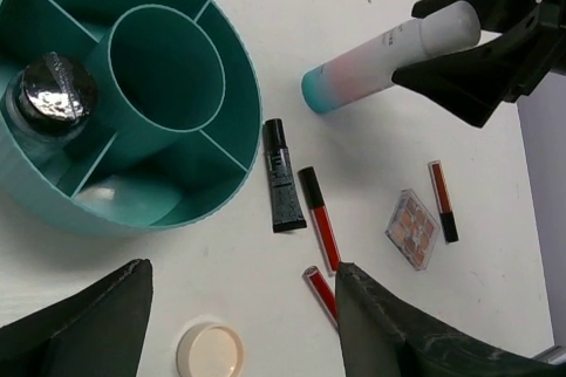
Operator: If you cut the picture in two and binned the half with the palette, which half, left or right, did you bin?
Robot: right
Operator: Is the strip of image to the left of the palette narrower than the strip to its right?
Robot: no
